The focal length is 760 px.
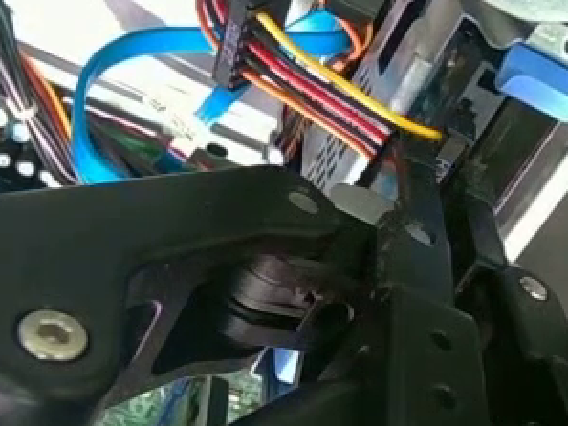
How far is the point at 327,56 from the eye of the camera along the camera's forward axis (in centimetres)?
21.2

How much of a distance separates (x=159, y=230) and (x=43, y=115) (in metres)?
0.168

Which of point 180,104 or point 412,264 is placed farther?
point 180,104

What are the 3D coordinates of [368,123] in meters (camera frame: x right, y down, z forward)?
(0.017, -0.018, 0.155)

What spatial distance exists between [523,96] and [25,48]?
23.2cm

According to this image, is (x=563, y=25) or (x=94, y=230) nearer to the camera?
(x=94, y=230)

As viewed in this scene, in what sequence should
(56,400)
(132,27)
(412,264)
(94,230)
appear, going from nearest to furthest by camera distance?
(56,400), (94,230), (412,264), (132,27)

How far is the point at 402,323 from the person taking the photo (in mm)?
93

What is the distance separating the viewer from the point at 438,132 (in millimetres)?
155

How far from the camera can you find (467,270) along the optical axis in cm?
13.4

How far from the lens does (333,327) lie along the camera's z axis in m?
0.118

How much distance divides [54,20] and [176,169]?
8.5cm

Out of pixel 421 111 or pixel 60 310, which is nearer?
pixel 60 310

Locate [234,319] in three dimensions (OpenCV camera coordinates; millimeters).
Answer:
(-7, 16, 117)

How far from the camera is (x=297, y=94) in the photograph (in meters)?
0.159

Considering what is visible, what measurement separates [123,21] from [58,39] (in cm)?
2.7

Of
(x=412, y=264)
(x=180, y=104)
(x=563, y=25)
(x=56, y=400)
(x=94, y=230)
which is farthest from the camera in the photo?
(x=180, y=104)

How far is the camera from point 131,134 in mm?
295

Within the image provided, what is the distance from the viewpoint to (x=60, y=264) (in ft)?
0.280

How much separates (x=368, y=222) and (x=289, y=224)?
0.021 metres

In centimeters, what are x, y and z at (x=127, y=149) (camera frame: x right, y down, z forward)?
(-5.4, -2.2, 27.5)

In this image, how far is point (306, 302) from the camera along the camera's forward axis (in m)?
0.118

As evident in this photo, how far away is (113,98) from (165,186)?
0.225m
